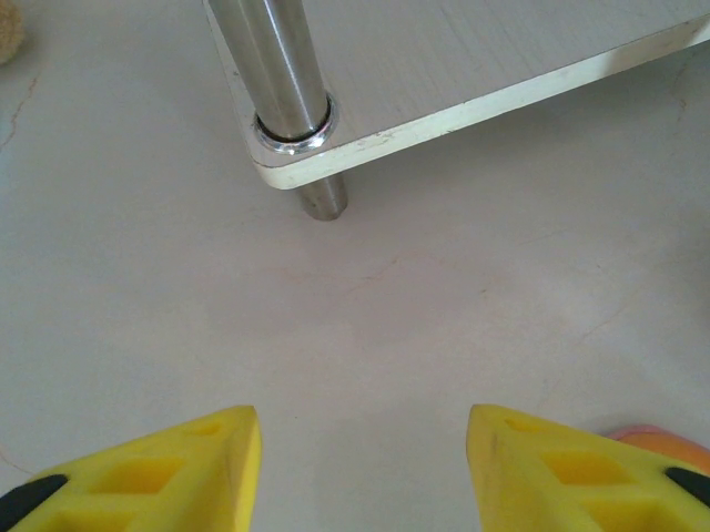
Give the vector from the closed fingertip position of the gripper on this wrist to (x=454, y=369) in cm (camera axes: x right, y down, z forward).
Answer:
(4.0, 0.9, 9.2)

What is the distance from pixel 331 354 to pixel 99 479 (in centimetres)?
13.2

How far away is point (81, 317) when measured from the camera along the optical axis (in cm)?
21.0

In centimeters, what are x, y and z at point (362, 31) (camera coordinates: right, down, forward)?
(0.3, -9.1, 16.9)

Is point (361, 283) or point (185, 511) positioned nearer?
point (185, 511)

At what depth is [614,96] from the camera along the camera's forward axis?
223 millimetres

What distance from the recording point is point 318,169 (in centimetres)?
16.1

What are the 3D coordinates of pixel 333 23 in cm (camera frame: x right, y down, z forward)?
(-0.9, -9.6, 17.2)

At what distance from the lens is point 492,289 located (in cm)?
19.5

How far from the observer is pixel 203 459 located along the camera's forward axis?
2.69 inches

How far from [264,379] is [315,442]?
3.5cm

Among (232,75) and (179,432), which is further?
(232,75)

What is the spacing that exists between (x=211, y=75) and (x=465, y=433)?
9.23 inches

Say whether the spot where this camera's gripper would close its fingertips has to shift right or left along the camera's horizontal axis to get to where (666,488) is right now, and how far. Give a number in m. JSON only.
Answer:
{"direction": "right", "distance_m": 0.041}

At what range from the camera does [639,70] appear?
0.744ft

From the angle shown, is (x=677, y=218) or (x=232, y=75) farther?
(x=677, y=218)

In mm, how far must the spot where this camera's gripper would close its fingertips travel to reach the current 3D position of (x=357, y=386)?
95

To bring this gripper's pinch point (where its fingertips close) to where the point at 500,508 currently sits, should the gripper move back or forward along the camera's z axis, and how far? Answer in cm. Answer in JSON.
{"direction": "back", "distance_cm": 2.0}

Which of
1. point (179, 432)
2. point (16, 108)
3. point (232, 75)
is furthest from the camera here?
point (16, 108)

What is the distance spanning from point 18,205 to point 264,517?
0.685ft

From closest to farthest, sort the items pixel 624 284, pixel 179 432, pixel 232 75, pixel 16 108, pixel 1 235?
pixel 179 432 → pixel 232 75 → pixel 624 284 → pixel 1 235 → pixel 16 108

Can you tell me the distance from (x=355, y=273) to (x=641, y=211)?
5.36 inches

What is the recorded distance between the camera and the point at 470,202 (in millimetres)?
211

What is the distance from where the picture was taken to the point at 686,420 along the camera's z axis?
17.0 cm

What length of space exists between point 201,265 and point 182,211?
0.03 m

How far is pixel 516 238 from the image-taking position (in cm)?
20.2

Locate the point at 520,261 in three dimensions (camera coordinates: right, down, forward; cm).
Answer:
(7.5, -0.2, 19.9)
